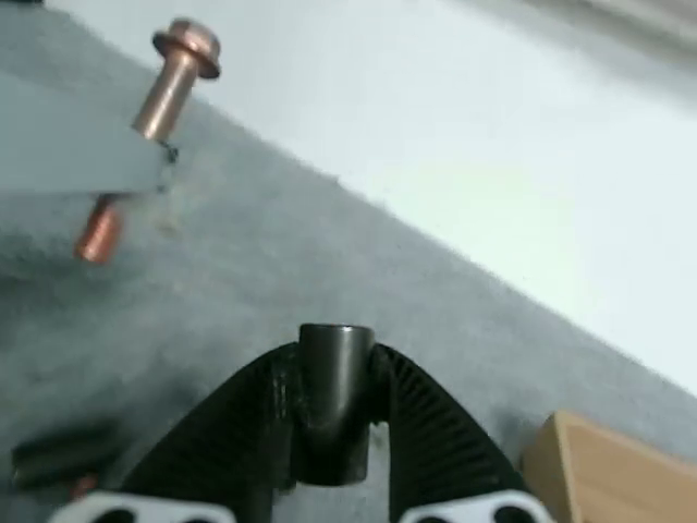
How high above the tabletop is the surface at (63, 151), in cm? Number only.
15.2

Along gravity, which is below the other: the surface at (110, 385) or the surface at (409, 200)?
surface at (110, 385)

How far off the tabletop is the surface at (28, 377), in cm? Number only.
0.0

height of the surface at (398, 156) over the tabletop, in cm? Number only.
5.7

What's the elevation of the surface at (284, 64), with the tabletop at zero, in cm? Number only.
8.2

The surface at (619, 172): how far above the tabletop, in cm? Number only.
13.6

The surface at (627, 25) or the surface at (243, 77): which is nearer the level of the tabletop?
surface at (243, 77)

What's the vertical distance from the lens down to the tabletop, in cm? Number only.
20.3

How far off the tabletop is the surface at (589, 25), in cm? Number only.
22.0

